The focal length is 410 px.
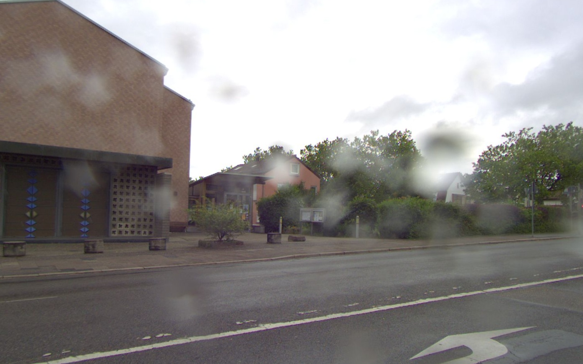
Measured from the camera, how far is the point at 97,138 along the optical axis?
22061 mm

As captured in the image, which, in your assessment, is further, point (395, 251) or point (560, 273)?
point (395, 251)

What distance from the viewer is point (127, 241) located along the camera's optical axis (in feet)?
55.9

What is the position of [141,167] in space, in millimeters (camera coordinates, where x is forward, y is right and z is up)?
(20015, -7466, 705)

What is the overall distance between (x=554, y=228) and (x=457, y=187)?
44.4 meters

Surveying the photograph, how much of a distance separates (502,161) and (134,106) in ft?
148

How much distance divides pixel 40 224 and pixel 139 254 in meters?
7.95

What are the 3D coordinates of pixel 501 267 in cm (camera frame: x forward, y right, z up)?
(1031, 496, -199)

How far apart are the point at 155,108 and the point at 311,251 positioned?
48.7ft

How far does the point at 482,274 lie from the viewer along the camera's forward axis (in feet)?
29.9

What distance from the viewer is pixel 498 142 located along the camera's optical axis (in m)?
57.0

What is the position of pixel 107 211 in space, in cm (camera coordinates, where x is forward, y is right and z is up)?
(1880, -873, -133)

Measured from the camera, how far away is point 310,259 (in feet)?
39.6

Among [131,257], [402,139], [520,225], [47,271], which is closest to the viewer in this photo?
[47,271]

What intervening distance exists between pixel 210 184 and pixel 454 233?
16.2m

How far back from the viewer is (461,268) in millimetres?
10249

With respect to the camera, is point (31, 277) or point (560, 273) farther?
point (560, 273)

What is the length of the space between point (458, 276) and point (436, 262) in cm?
235

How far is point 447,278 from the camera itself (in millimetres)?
8471

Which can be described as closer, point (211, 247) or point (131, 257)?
point (131, 257)

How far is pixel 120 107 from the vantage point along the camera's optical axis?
2299cm

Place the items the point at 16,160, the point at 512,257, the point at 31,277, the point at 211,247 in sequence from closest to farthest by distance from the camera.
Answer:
the point at 31,277 < the point at 512,257 < the point at 211,247 < the point at 16,160

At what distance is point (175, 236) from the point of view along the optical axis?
20.5 meters
